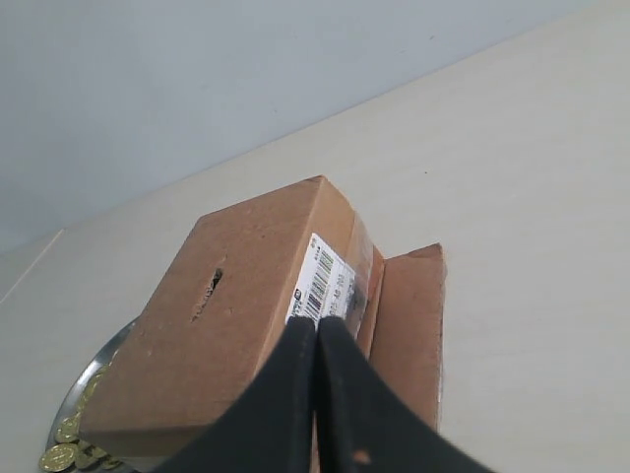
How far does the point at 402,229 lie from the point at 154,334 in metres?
0.226

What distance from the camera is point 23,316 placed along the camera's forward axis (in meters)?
0.786

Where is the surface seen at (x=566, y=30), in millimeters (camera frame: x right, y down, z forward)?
(275, -203, 531)

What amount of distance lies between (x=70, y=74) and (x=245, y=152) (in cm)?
28.3

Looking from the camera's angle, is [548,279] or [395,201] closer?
[548,279]

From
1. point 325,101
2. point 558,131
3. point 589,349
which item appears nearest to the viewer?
point 589,349

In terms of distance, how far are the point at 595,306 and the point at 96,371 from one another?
1.527ft

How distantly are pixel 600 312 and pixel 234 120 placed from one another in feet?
1.928

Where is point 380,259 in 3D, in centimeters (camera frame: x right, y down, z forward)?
(5.5, 3.4, 39.5)

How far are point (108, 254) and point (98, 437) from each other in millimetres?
547

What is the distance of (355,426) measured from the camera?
7.2cm

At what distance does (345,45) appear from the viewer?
0.632m

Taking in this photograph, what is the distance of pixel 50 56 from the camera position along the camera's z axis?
0.720 meters

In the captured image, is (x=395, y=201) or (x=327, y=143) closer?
(x=395, y=201)

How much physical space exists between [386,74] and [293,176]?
186 millimetres

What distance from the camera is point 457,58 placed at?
617mm

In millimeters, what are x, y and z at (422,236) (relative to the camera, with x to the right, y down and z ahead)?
(93, 17, 411)

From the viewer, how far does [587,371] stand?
0.856ft

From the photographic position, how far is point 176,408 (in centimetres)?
25.5

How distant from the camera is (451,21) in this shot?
585 millimetres

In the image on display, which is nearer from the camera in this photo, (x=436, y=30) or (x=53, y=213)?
(x=436, y=30)

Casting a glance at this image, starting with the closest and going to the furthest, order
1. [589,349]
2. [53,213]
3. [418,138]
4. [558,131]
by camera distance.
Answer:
1. [589,349]
2. [558,131]
3. [418,138]
4. [53,213]

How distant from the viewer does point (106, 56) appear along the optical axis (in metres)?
0.705
